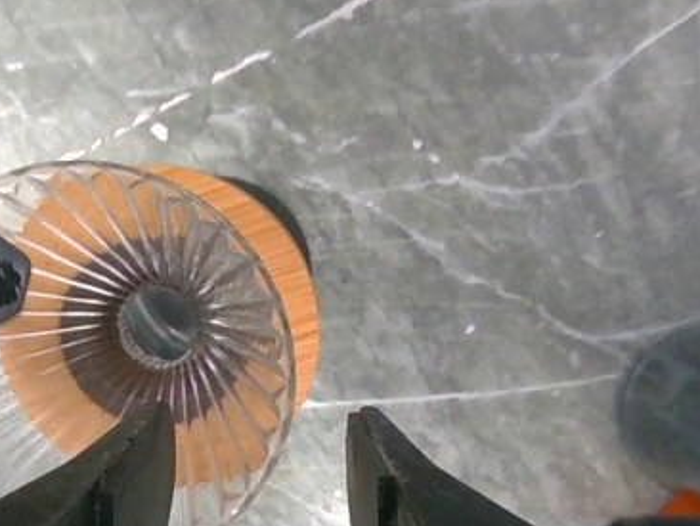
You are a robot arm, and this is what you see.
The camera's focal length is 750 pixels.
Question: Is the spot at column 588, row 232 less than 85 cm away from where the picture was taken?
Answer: Yes.

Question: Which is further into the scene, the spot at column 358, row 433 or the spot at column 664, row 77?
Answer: The spot at column 664, row 77.

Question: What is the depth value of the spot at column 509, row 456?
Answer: 38.5 cm.

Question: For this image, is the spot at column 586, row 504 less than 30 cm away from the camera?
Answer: No.

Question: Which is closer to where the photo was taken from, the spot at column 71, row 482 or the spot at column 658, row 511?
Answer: The spot at column 71, row 482.

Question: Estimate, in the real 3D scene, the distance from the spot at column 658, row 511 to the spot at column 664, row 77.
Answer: 21.6 cm.

